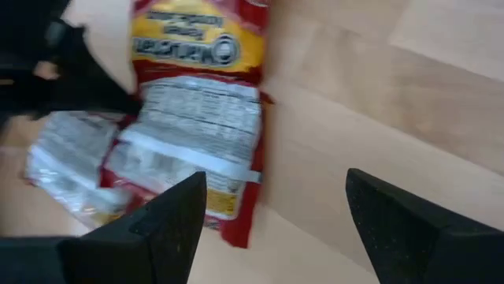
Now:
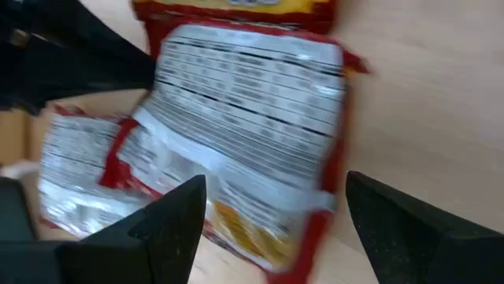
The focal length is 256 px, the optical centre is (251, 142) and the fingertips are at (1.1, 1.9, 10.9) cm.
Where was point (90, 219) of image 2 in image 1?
[78, 193]
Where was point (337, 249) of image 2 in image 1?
[264, 214]
